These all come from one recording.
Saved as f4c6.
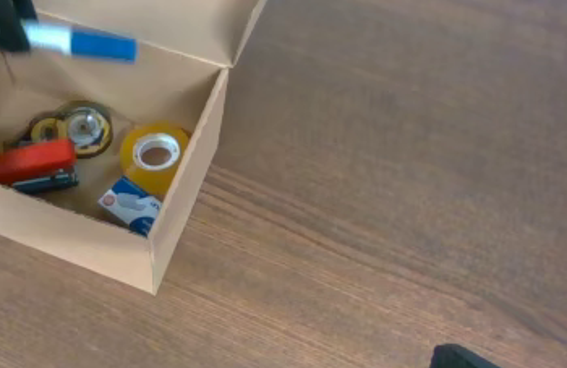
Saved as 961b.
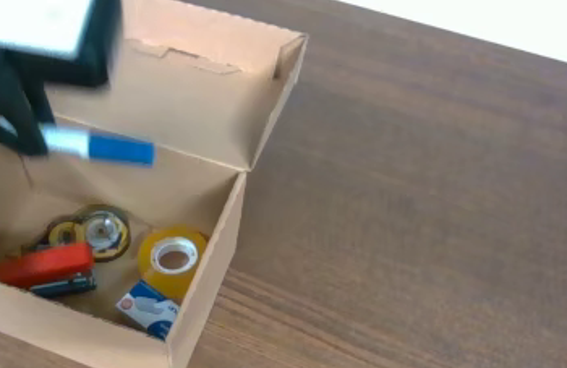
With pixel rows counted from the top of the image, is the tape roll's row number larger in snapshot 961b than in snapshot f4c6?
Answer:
Yes.
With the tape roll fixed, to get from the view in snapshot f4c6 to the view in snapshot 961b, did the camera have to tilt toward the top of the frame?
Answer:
Yes.
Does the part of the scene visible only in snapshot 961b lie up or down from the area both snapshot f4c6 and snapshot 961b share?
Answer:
Up.
